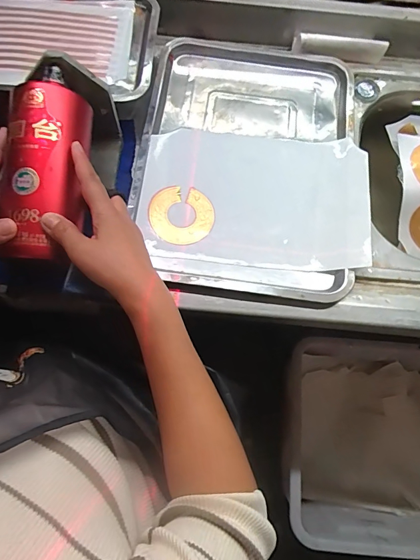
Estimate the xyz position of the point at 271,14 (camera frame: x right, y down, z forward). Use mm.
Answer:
(96, -415, 590)

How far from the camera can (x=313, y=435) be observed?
1005 millimetres

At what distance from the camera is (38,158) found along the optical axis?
0.362 metres

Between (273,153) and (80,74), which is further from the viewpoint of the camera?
(273,153)

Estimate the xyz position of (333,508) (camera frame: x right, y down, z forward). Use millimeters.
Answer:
(309, 571, 928)

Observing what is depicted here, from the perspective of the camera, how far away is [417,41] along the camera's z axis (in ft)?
1.973

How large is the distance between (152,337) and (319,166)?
0.355 meters

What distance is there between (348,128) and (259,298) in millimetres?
287

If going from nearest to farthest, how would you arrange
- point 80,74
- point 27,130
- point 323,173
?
point 27,130, point 80,74, point 323,173

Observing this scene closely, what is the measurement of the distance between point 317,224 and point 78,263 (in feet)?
1.028

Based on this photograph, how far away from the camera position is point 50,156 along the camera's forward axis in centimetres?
36.2

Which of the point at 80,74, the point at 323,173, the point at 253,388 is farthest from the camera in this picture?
the point at 253,388

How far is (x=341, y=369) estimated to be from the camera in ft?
3.294

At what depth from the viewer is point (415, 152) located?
0.554m

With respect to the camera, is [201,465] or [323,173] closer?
[201,465]

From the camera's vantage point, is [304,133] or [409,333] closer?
[409,333]

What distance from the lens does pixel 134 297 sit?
1.082 ft

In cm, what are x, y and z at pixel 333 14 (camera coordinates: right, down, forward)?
(19.0, -40.8, 58.2)

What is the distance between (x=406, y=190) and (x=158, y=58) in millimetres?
417

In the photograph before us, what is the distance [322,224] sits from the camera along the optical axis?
0.494 meters

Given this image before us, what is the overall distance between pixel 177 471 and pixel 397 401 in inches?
33.39

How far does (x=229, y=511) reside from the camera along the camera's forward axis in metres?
0.290

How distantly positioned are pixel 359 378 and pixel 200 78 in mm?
831
